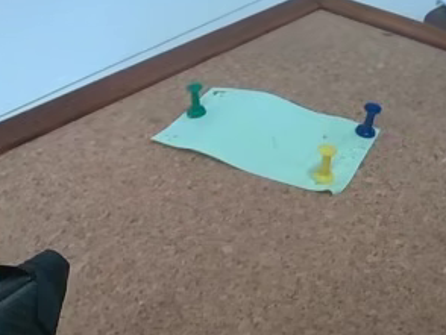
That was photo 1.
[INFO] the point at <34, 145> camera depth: 234 mm
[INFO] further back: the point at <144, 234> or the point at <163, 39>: The point at <163, 39>
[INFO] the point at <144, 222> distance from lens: 197 mm
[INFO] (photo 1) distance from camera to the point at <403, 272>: 178 mm
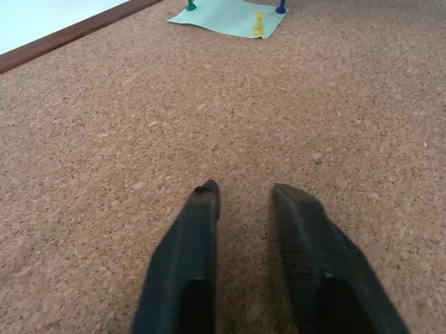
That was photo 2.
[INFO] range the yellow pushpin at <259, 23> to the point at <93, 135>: 133 mm
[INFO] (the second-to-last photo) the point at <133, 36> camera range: 344 mm
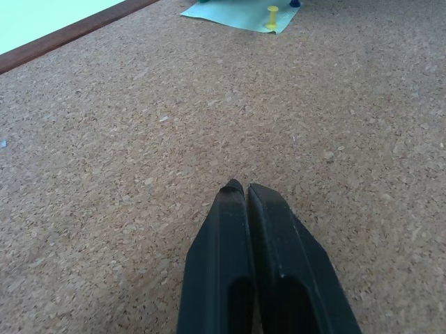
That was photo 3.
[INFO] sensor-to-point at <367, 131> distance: 125 mm
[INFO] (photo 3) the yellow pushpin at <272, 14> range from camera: 183 mm
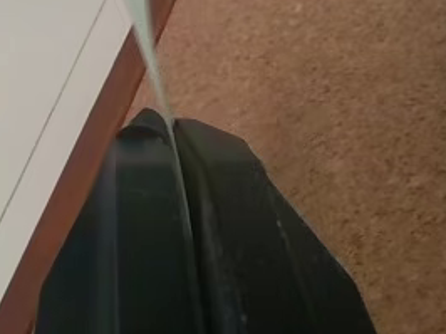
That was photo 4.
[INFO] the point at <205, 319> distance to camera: 65 mm
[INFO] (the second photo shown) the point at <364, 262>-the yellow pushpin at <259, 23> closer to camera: The point at <364, 262>
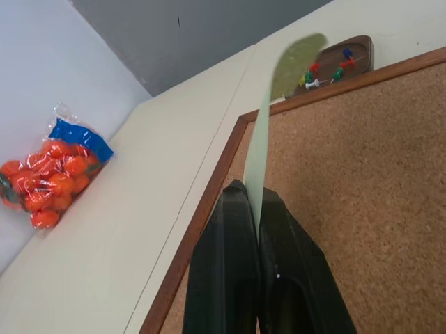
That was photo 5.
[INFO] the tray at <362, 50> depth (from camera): 268 mm
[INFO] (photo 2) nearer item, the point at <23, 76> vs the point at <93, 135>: The point at <93, 135>
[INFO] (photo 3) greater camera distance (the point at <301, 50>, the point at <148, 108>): The point at <301, 50>
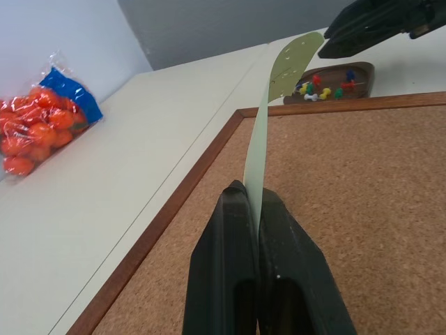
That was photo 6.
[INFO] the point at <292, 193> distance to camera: 205 mm
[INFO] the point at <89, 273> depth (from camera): 235 mm
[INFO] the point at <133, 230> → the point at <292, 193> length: 152 mm
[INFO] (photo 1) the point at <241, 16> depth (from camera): 370 mm
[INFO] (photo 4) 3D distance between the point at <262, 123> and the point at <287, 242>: 150 mm
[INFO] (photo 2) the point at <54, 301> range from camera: 90 mm
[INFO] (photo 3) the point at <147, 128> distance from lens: 134 mm
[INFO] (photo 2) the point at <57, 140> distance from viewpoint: 133 mm
